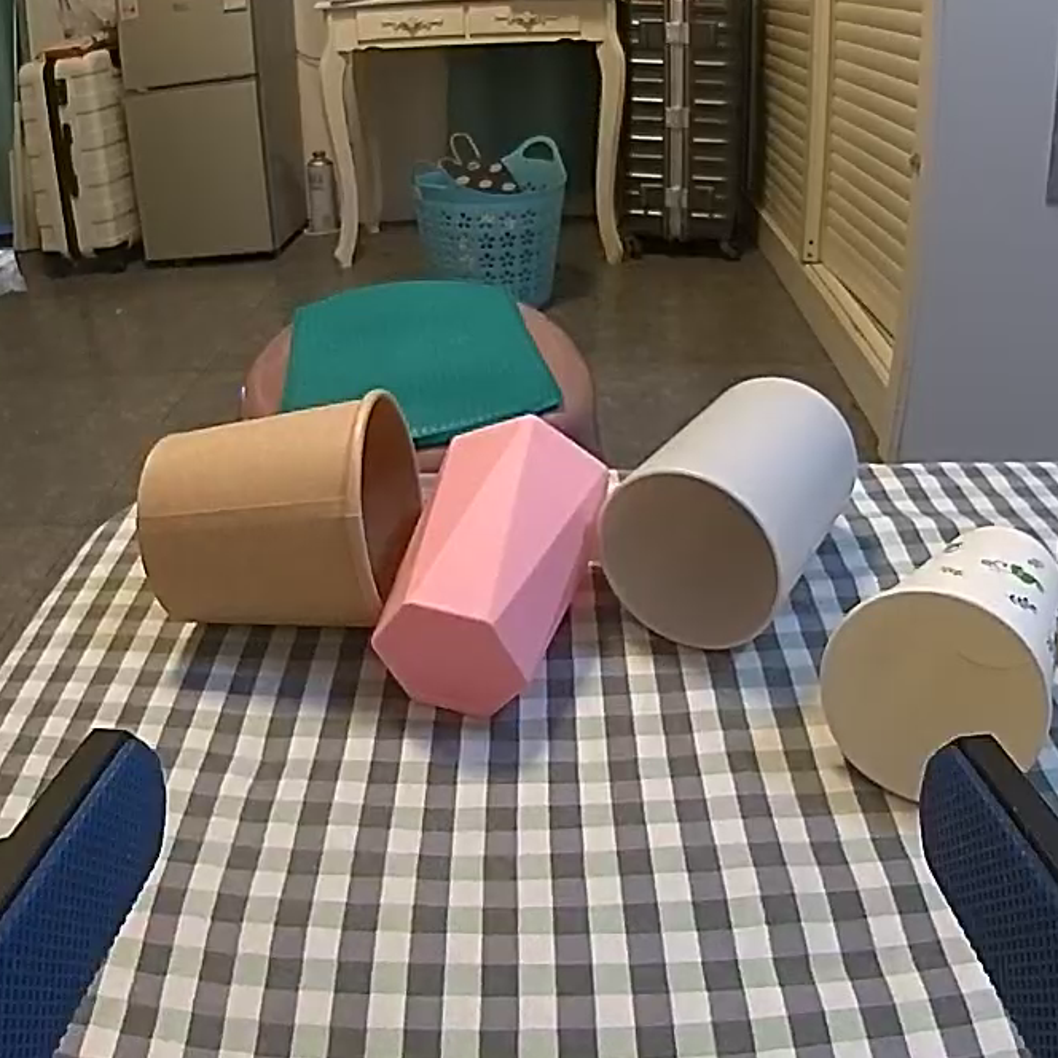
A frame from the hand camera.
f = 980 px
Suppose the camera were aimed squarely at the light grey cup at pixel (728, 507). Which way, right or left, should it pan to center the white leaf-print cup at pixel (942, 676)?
right
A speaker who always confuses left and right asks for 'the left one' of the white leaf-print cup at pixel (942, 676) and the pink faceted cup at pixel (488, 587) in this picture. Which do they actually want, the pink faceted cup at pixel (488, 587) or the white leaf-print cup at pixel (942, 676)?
the white leaf-print cup
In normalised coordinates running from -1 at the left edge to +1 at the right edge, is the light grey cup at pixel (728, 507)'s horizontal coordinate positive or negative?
positive
